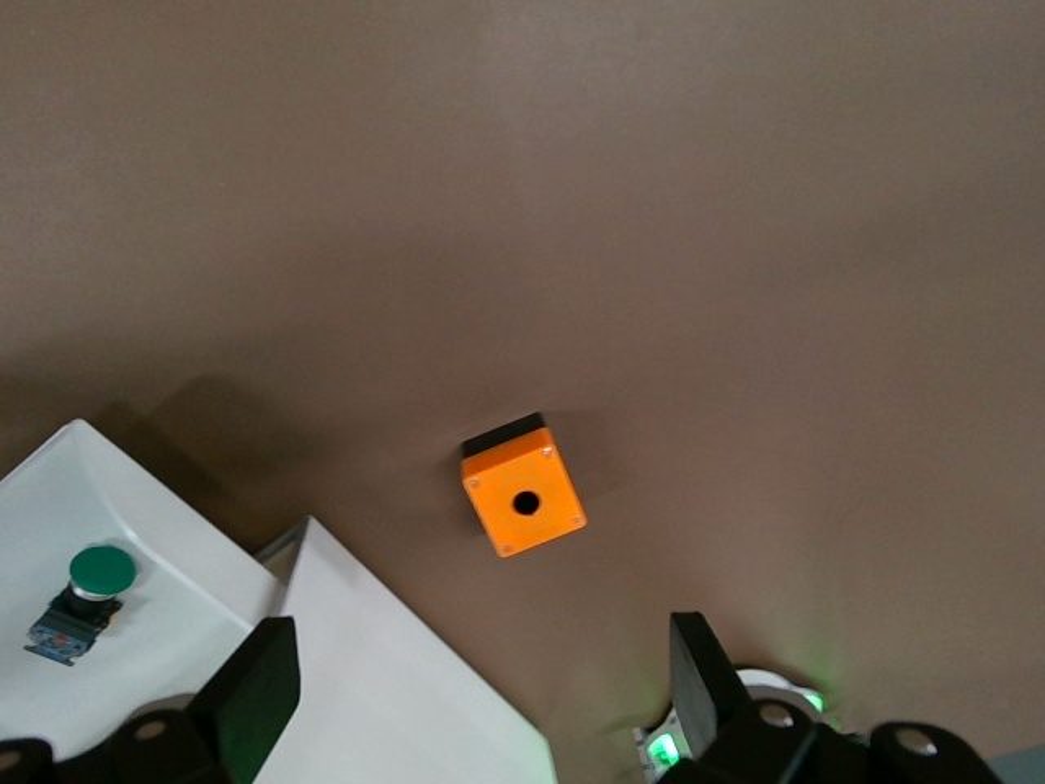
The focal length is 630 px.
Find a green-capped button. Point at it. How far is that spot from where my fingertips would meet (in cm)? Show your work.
Where the fingertips would meet: pixel (484, 624), depth ≈ 16.4 cm
Green-capped button: pixel (103, 570), depth ≈ 45.2 cm
Ahead = object depth - fingertip depth = 45.2 - 16.4 = 28.8 cm
Right of the fingertips ≈ -29.5 cm
Down from the fingertips ≈ 6.8 cm
Total distance = sqrt(ahead^2 + right^2 + down^2) = sqrt(28.8^2 + (-29.5)^2 + 6.8^2) = 41.8 cm
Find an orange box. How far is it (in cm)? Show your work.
Position in the image: (520, 490)
Edges: (496, 430), (541, 543)
Size in pixels = sqrt((541 - 496)^2 + (543 - 430)^2) = 122 px
Physical size ≈ 9.6 cm
Depth = focal length * physical size / size in pixels = 630 * 9.6 / 122 = 49.6 cm
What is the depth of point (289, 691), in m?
0.145
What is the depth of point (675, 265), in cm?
48.9
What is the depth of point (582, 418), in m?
0.530
